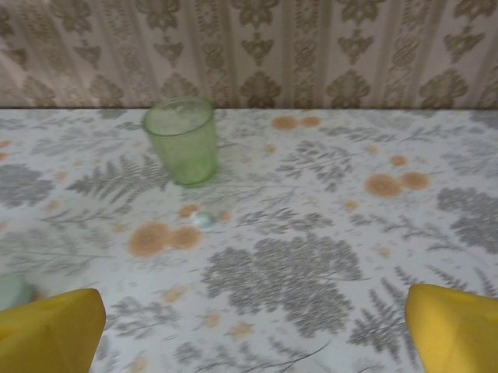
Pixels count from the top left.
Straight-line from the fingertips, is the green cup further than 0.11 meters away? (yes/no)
Yes.

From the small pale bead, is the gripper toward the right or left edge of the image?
Right.

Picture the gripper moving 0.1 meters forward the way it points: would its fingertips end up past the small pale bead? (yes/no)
No.

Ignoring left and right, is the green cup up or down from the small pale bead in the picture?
Up.

